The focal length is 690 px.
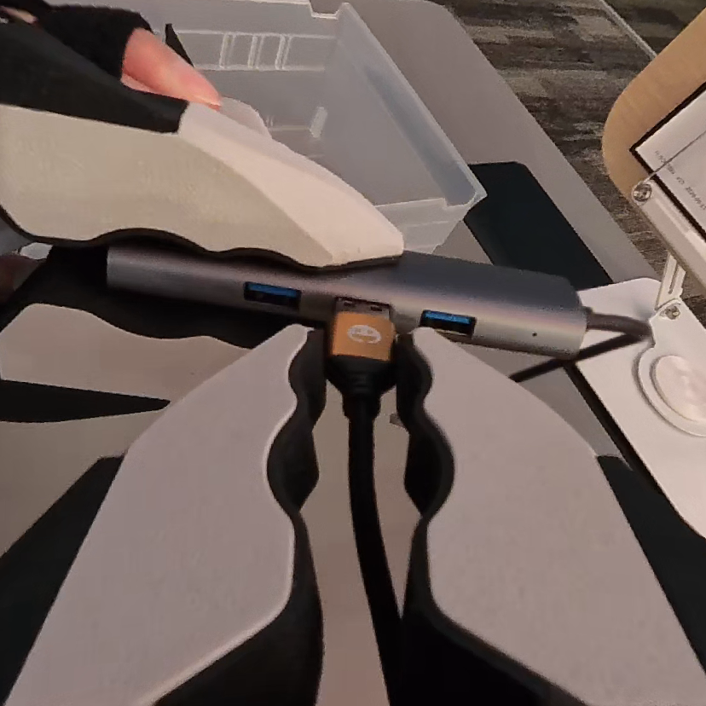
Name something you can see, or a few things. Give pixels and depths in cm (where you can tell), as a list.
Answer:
- clear plastic tray (350, 124)
- hub (350, 297): 15.5 cm
- black cable (367, 487)

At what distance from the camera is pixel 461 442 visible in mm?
98

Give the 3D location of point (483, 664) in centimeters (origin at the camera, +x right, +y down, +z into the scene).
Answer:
(1.3, 3.1, 6.7)

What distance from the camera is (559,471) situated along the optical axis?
91 mm

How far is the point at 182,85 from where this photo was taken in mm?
161

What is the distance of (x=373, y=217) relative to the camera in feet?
0.513

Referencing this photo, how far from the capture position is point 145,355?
0.534 ft

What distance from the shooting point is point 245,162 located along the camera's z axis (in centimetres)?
14.0

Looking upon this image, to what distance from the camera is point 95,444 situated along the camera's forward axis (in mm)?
378

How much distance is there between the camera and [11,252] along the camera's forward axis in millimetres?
178

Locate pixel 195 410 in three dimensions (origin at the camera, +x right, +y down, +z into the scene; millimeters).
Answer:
(-24, 9, 105)
